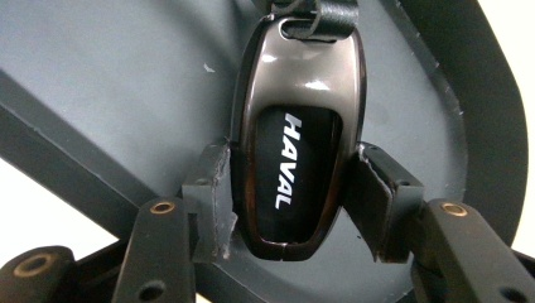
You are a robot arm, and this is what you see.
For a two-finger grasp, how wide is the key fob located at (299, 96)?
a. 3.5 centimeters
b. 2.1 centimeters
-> a
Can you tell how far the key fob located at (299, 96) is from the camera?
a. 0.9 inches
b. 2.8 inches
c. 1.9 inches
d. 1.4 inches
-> b
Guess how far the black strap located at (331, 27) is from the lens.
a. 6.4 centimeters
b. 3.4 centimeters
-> a
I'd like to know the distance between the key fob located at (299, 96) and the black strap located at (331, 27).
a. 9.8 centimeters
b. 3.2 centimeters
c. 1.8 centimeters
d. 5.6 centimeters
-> c
